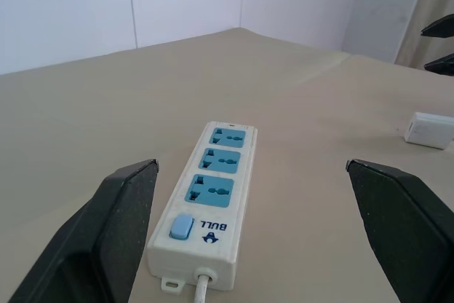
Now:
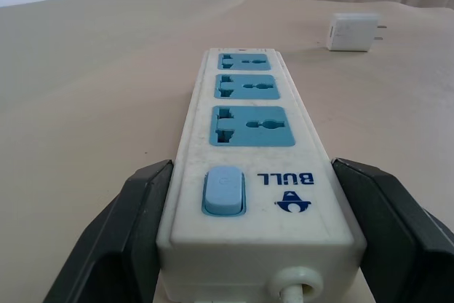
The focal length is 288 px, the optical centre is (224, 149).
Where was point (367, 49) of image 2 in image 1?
[444, 148]
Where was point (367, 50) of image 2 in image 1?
[444, 148]
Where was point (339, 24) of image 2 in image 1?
[418, 123]
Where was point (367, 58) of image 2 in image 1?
[439, 157]
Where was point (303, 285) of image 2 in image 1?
on the gripper
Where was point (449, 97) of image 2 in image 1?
out of view
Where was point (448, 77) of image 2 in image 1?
out of view
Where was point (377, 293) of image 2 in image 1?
on the gripper
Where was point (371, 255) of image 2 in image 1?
on the gripper
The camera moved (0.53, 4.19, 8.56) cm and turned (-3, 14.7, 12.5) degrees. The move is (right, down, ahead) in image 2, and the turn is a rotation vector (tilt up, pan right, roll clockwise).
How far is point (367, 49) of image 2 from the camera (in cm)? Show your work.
In image 1: (444, 148)
Lens distortion: small
With the camera's turn undone = (444, 148) rotated by (3, -14.7, -12.5) degrees = (340, 100)
Disparity in y = 100 - 49 = 51 px
Pixels from centre = 100 - 149 = -49 px
Depth = (focal length · move down - pixels from centre · move ahead) / disparity = (288 · 4.19 - (-49) · 8.56) / 51 = (1206.72 - (-419.44)) / 51 = 1626.16 / 51 = 31.9 cm
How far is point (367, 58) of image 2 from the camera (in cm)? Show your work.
In image 1: (439, 157)
Lens distortion: small
With the camera's turn undone = (439, 157) rotated by (3, -14.7, -12.5) degrees = (337, 109)
Disparity in y = 109 - 58 = 51 px
Pixels from centre = 109 - 149 = -40 px
Depth = (focal length · move down - pixels from centre · move ahead) / disparity = (288 · 4.19 - (-40) · 8.56) / 51 = (1206.72 - (-342.4)) / 51 = 1549.12 / 51 = 30.4 cm
